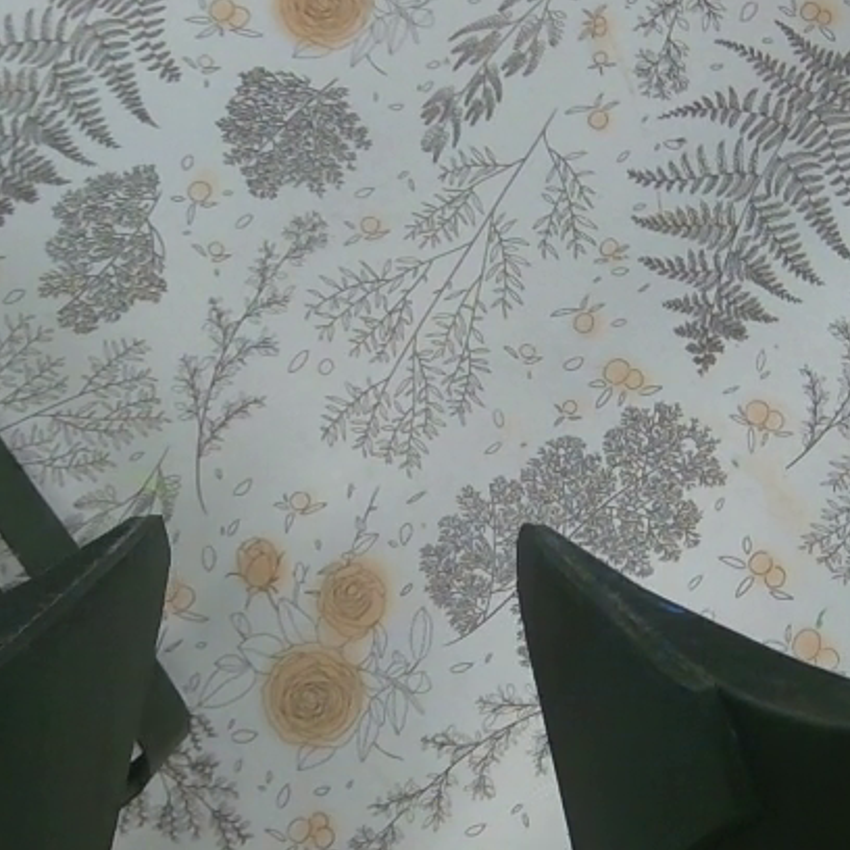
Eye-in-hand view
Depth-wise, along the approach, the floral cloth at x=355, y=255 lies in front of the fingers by 7.6 in.
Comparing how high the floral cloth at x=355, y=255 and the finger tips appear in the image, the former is higher.
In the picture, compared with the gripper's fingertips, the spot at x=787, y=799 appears lower.
